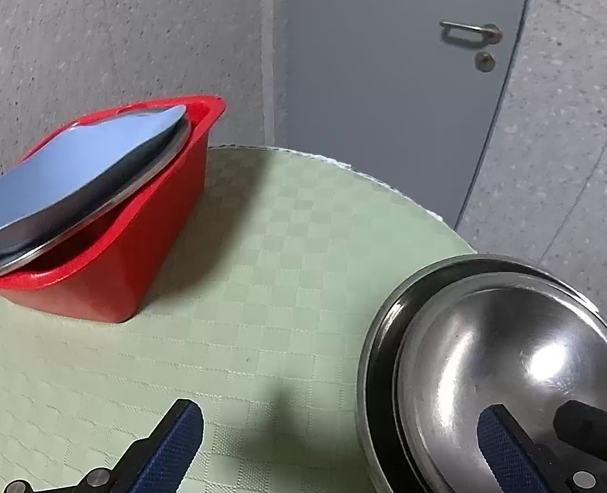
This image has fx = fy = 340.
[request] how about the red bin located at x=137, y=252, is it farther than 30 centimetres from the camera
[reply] No.
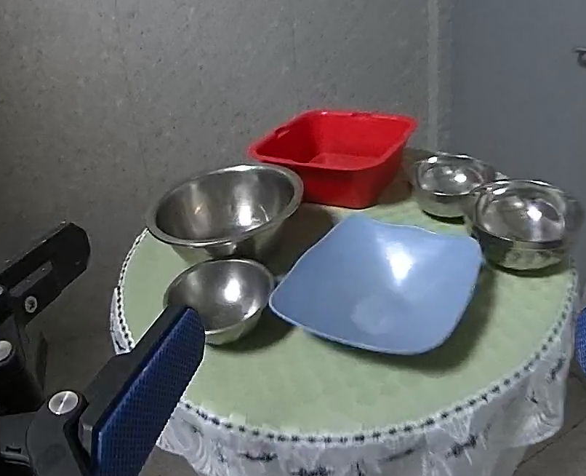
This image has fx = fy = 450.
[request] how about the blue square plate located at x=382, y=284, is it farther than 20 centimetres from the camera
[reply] Yes.
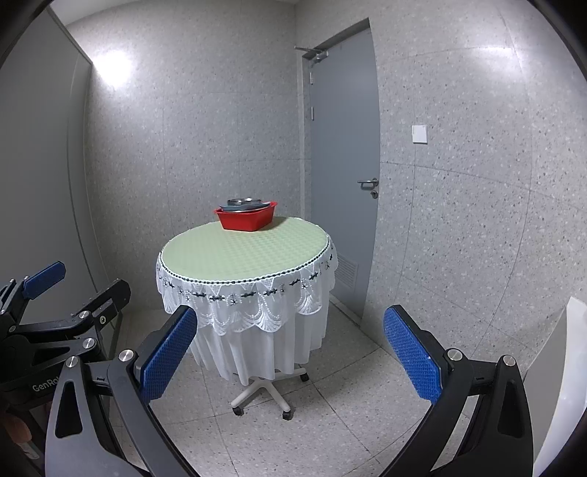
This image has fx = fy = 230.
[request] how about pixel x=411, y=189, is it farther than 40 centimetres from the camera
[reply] Yes.
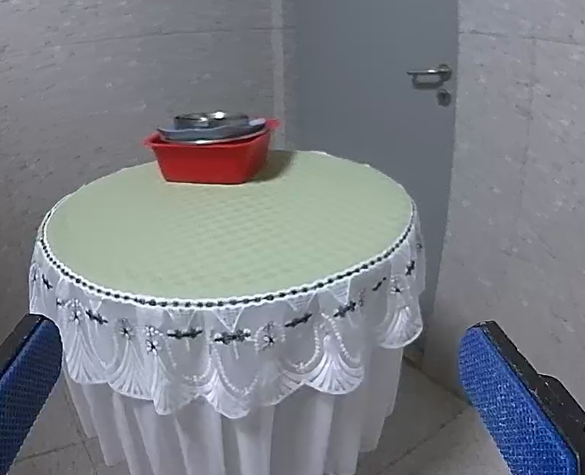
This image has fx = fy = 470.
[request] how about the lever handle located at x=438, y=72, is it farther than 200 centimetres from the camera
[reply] No.
